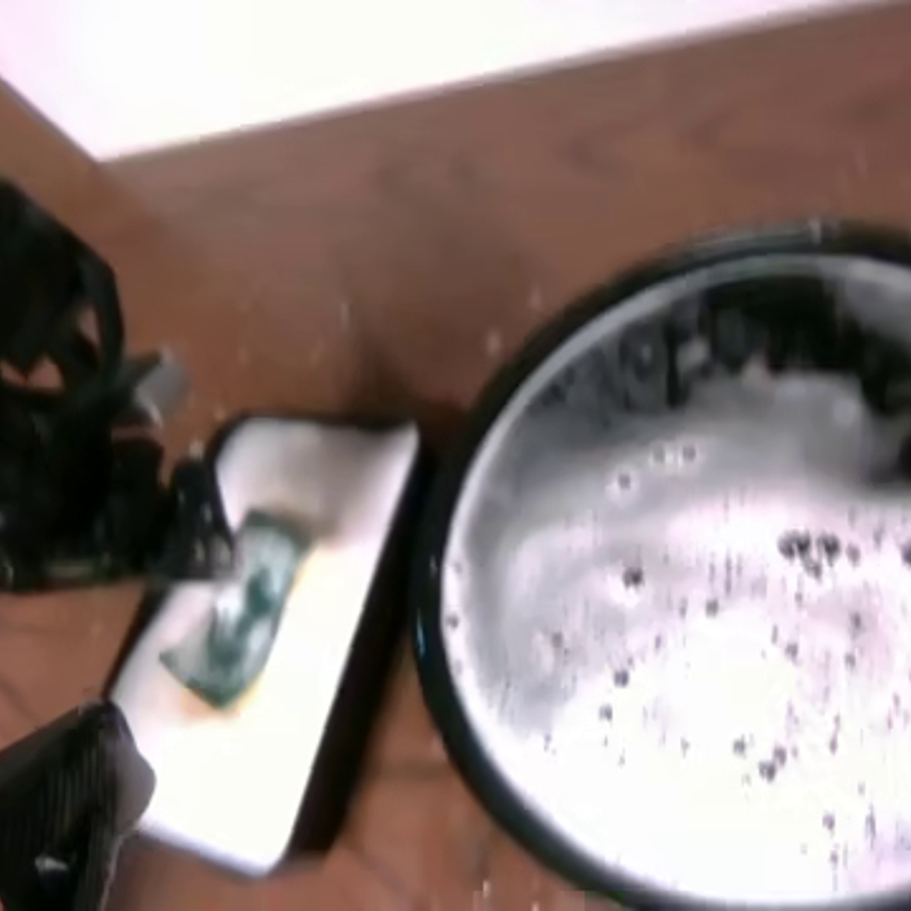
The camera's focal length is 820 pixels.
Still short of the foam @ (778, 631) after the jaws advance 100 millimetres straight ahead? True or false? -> True
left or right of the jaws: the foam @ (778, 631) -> Right
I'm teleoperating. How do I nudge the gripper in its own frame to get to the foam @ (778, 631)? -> 118 millimetres to the right, 159 millimetres down, 237 millimetres forward
